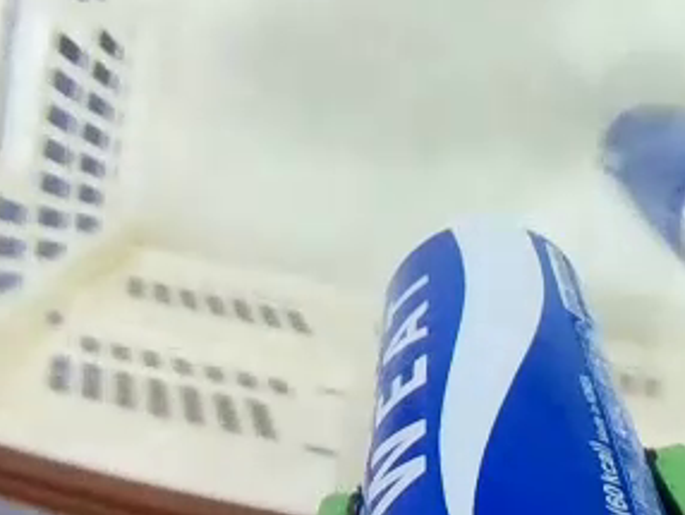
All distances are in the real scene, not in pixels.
Measured point to point, the point at (245,269) and the point at (638,25) are 21.4 centimetres apart.
From the lens, the point at (628,255) is about 39.2 centimetres away.
Of the point at (580,394) and the point at (216,32), the camera is closer to the point at (580,394).
The extra depth of the point at (338,87) over the point at (288,415) is 10.5 centimetres.
The point at (638,25) sits 36.2 centimetres from the camera.
distance from the point at (338,87) to the point at (628,255) is roughly 15.6 centimetres
The range from the camera to the point at (245,269) is 41.0 centimetres.
